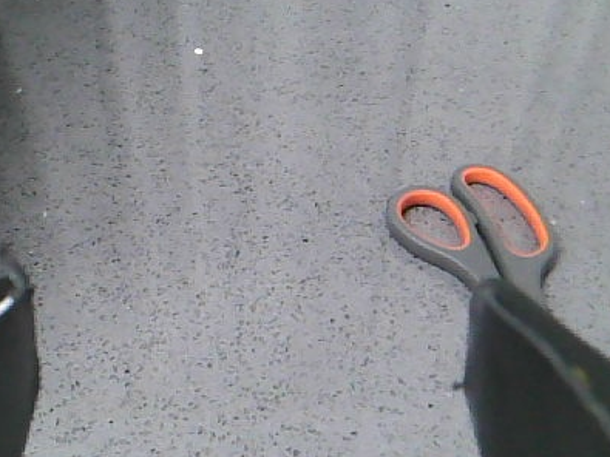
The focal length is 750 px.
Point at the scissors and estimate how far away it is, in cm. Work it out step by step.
Location: (484, 255)
Edge pixels: (411, 185), (551, 268)
Span in pixels = sqrt((551 - 411)**2 + (268 - 185)**2) = 163 px
True span ~ 7.8 cm
Depth = focal length * true span / span in pixels = 750 * 7.8 / 163 = 35.9 cm
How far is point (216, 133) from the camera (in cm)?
45.0
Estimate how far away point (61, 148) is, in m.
0.436
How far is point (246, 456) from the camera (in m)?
0.297
